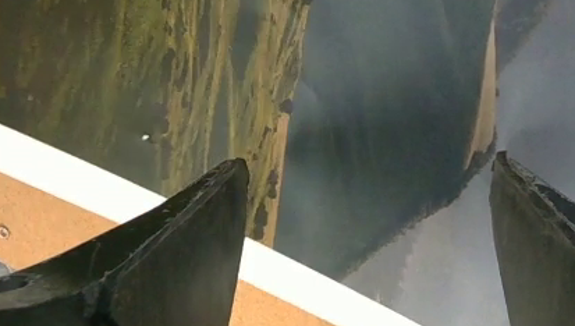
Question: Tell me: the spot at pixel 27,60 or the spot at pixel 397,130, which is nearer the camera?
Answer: The spot at pixel 397,130.

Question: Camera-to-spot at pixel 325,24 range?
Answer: About 156 mm.

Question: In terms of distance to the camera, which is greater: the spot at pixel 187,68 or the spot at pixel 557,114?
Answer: The spot at pixel 187,68.

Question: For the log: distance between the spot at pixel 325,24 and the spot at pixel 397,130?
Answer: About 34 mm.

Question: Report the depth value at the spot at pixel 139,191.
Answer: About 200 mm.

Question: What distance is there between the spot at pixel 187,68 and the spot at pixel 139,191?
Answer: About 45 mm.

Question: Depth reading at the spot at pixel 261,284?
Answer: About 192 mm.

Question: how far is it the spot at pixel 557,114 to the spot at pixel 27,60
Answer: About 163 mm.

